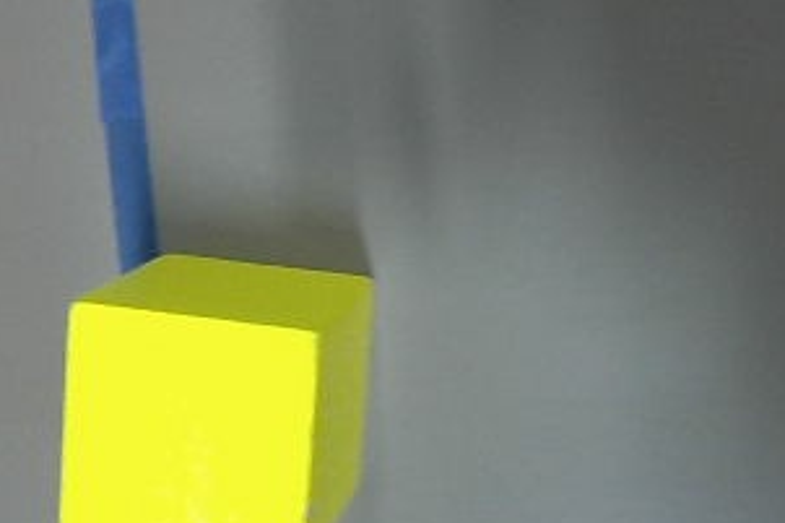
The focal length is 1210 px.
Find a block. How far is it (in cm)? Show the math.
Pixel: (211, 370)
Edges: (67, 401), (362, 428)
Apparent size = √((362 − 67)² + (428 − 401)²) = 296 px
Actual size ≈ 6.3 cm
Distance from the camera = focal length × actual size ÷ apparent size = 1210 × 6.3 ÷ 296 = 25.8 cm
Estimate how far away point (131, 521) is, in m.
0.24
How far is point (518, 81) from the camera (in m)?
0.27
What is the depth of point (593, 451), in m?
0.28
